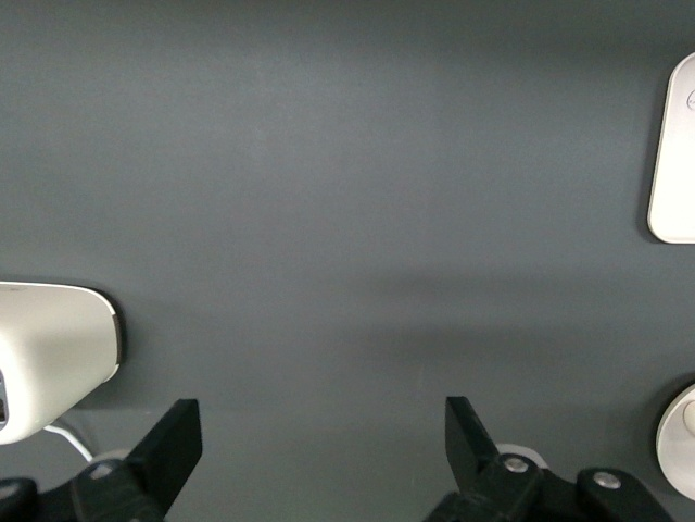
- Range to pixel (425, 477)? [cm] Number only.
= 59.6
- What's the camera's distance to pixel (516, 411)? [cm] Number only.
= 57.4
- How much distance separates the camera from pixel (392, 493)? [cm] Number only.
= 60.3
